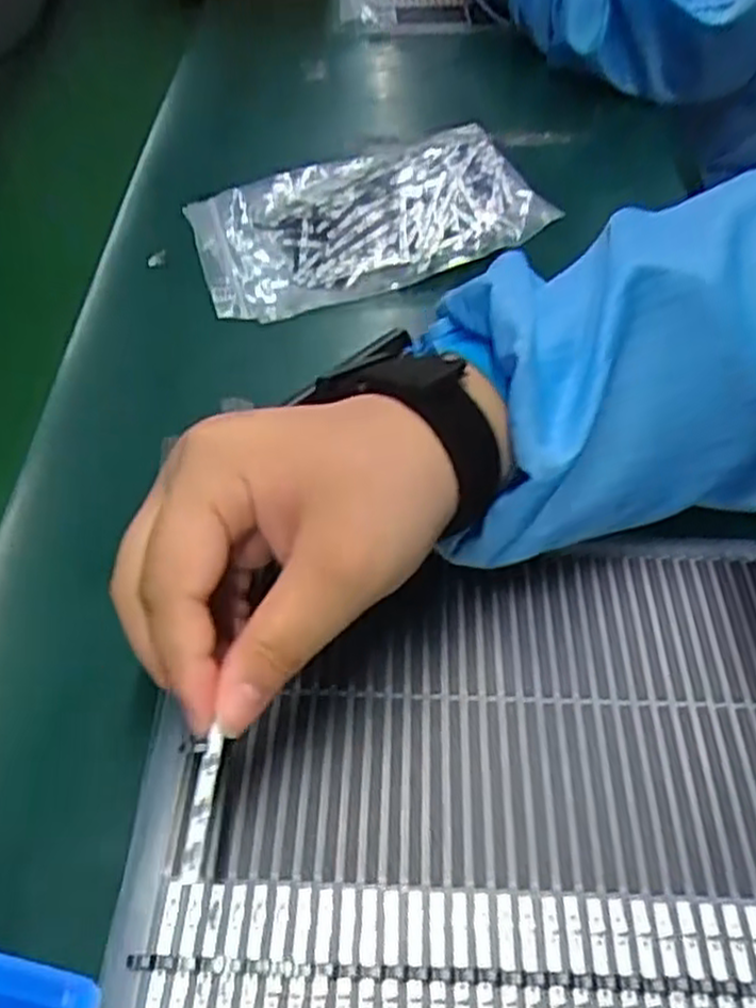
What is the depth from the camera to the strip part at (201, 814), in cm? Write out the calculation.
Edge pixels: (216, 724), (187, 884)
Physical span across the view ≈ 4.4 cm
Span in the image = √((216 - 187)² + (884 - 724)²) = 163 px
Focal length ≈ 810 px
Distance = focal length × physical span / span in the image = 810 × 4.4 / 163 = 21.9 cm
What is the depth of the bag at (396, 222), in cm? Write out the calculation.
Edge pixels: (210, 299), (560, 209)
Physical span across the view ≈ 21.3 cm
Span in the image = √((560 - 210)² + (299 - 209)²) = 361 px
Distance = focal length × physical span / span in the image = 810 × 21.3 / 361 = 47.8 cm
